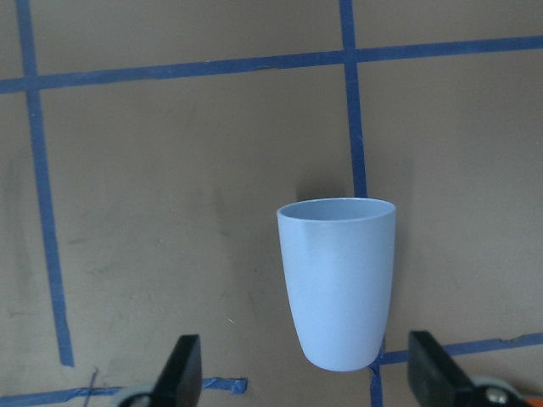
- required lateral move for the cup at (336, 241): right
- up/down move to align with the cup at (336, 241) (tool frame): up 2.8 centimetres
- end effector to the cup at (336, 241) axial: 7.7 centimetres
